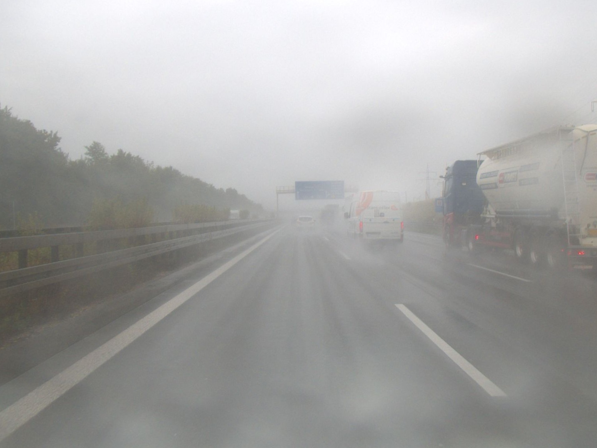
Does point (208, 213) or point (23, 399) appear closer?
point (23, 399)

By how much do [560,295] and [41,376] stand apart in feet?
43.5

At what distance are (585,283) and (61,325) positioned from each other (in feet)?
40.1

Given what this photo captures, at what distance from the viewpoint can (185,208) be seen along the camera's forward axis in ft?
84.5

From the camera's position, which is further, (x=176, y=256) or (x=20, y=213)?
(x=176, y=256)

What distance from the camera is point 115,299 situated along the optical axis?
1273 cm

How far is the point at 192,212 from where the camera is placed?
999 inches

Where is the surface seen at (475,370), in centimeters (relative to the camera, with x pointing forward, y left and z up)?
(672, -178, -140)

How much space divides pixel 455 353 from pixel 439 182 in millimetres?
58734

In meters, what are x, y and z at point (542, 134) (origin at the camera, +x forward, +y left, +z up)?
(16.90, -6.18, 2.17)

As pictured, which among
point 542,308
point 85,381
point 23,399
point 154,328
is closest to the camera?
point 23,399

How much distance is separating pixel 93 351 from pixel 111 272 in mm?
8001

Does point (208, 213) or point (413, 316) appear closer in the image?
point (413, 316)

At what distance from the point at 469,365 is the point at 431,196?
2332 inches

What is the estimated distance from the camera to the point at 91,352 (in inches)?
291

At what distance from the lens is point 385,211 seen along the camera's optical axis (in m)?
27.7

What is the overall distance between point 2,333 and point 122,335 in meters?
1.47

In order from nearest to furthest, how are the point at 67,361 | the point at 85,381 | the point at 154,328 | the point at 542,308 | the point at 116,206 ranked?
1. the point at 85,381
2. the point at 67,361
3. the point at 154,328
4. the point at 116,206
5. the point at 542,308

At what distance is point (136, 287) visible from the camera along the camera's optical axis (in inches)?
576

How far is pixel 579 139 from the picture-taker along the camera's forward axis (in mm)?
16563

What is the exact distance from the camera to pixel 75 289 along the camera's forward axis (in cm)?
1106

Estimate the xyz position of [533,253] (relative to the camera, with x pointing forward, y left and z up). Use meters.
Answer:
(16.76, -5.90, -0.72)

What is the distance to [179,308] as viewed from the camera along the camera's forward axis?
11075 millimetres
